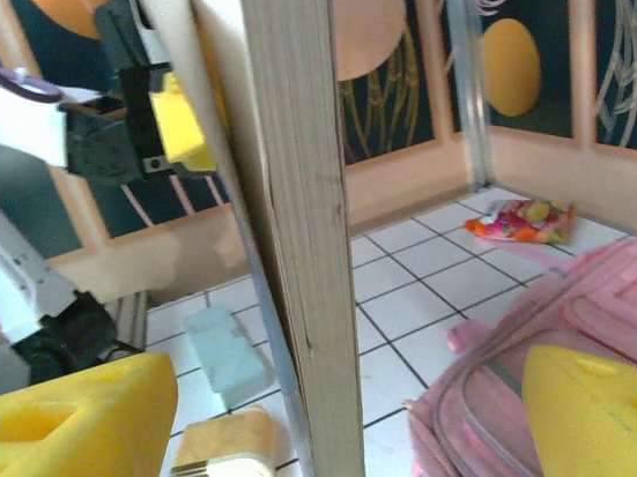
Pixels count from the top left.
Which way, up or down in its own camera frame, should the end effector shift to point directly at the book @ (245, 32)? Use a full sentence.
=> For the fingers to point right at the book @ (245, 32), the wrist-cam view says move up.
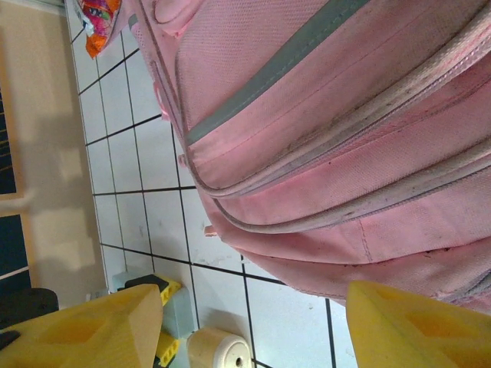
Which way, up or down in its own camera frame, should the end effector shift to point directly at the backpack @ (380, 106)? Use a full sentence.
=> For the fingers to point right at the backpack @ (380, 106), the wrist-cam view says move up.
